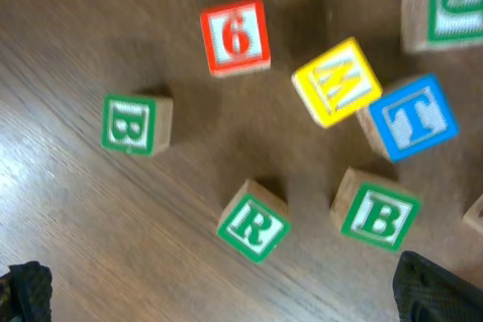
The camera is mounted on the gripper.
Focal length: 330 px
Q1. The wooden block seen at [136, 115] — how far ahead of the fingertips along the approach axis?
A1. About 9.6cm

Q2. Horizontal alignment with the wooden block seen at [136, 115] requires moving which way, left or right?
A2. Left

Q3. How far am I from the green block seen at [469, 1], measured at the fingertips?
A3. About 15.5cm

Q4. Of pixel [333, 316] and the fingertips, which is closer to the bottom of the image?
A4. Pixel [333, 316]

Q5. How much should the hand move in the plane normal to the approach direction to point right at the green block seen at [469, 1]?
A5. Right by 10.9cm and up by 7.3cm

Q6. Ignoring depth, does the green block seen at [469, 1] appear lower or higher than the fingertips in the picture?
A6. Higher

